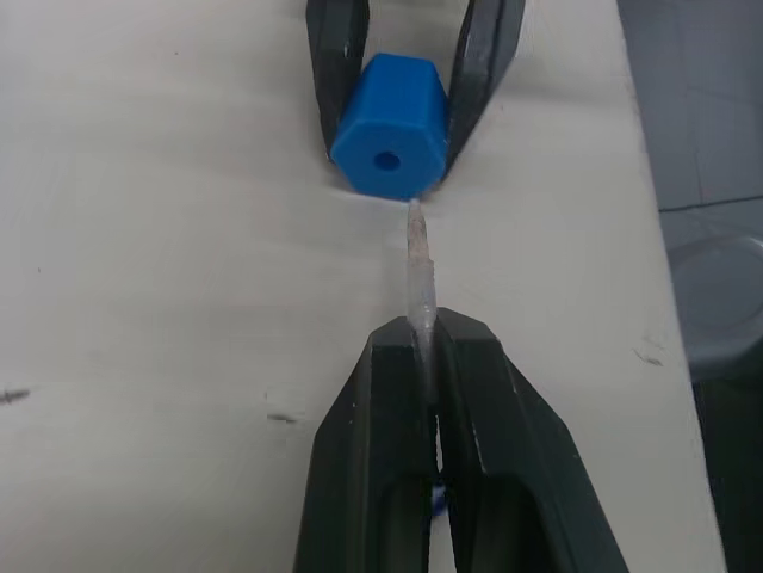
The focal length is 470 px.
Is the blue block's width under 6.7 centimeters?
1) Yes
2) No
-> 1
